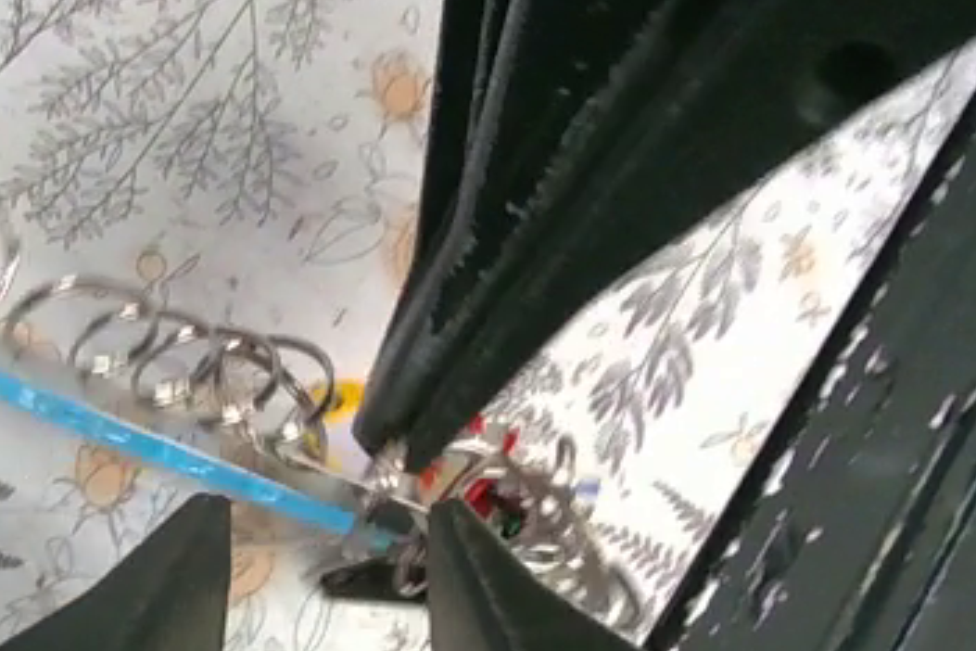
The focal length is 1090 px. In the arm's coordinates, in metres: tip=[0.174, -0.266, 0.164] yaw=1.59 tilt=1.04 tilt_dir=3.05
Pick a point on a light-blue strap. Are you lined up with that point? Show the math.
Light-blue strap: at (43, 402)
Going straight down, the gripper lands at: (226, 535)
Offset right in the image ≈ -0.049 m
Offset up in the image ≈ 0.034 m
Image right, in the arm's axes = (cos(yaw), sin(yaw)) = (cos(1.59), sin(1.59)) = (-0.019, 1.000)
Image up, in the arm's axes = (-sin(yaw), cos(yaw)) = (-1.000, -0.019)
Move = offset right * image right + offset up * image up = -0.049 * (-0.019, 1.000) + 0.034 * (-1.000, -0.019) = (-0.033, -0.050) m
New position = tip + move = (0.174, -0.266) + (-0.033, -0.050) = (0.141, -0.316) m
Length of the move = sqrt((-0.033)^2 + (-0.050)^2) = 0.060 m
Lined up (within 0.02 m)? 0.060 >= 0.02, so no
